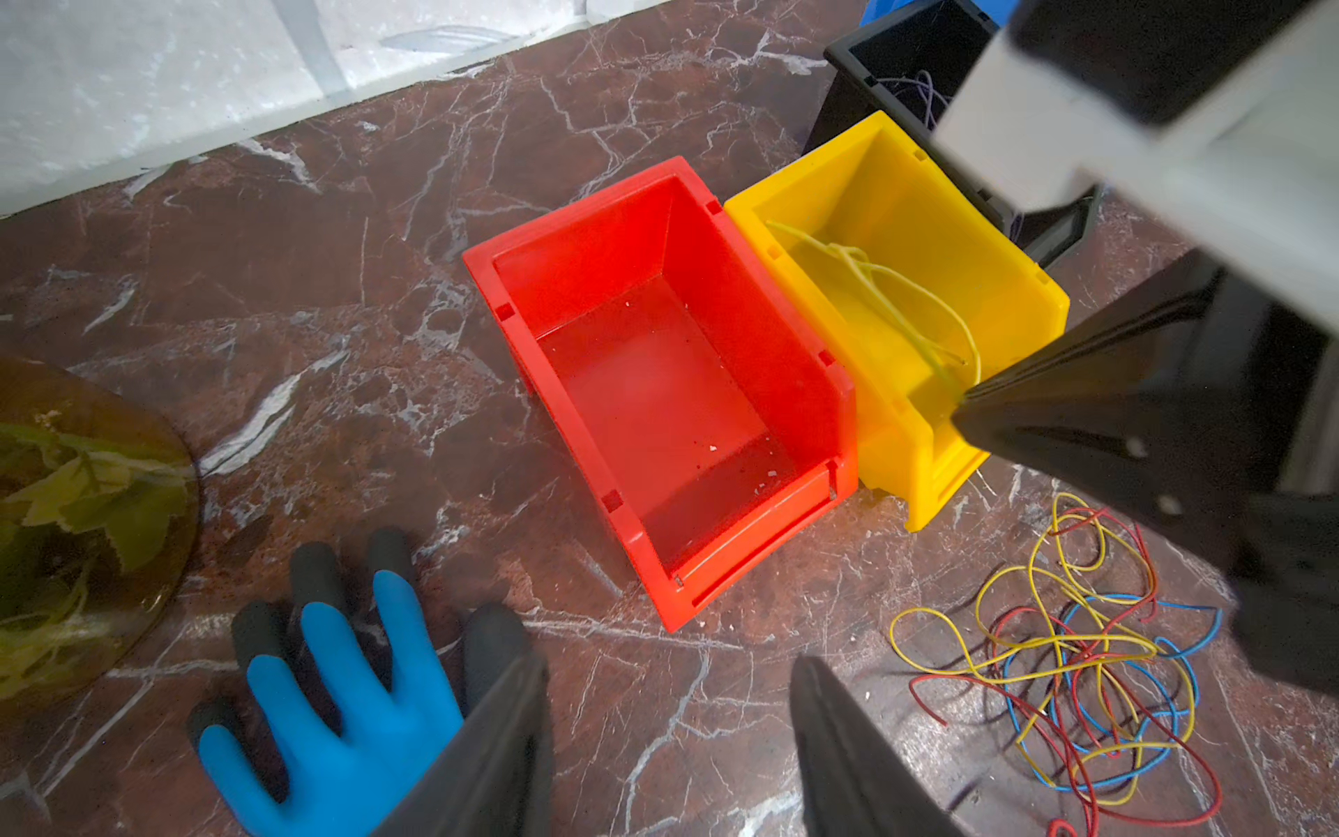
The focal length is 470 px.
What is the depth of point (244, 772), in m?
0.186
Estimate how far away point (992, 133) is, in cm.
8.7
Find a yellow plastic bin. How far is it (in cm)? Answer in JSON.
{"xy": [862, 193], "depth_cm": 29.3}
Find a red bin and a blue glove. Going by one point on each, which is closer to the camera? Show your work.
Red bin: pixel (694, 390), depth ≈ 28.2 cm
Blue glove: pixel (356, 771), depth ≈ 18.9 cm
Comparison: 18.9 < 28.2
Closer to the camera: blue glove
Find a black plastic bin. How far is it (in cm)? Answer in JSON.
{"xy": [932, 36], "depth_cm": 32.7}
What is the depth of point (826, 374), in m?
0.209
